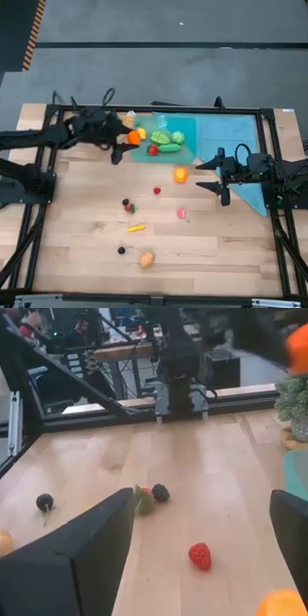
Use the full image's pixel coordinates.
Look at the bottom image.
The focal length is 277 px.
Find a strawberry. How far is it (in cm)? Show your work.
Pixel: (199, 556)
Edges: (189, 556), (210, 556)
Size in the image = 210 − 189 = 21 px
Actual size ≈ 2.3 cm
Depth = focal length × actual size ÷ size in the image = 277 × 2.3 ÷ 21 = 30.3 cm
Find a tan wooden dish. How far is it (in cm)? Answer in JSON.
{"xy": [293, 442], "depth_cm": 47.7}
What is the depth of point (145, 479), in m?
0.460
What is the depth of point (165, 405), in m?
0.685
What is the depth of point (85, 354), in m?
1.915
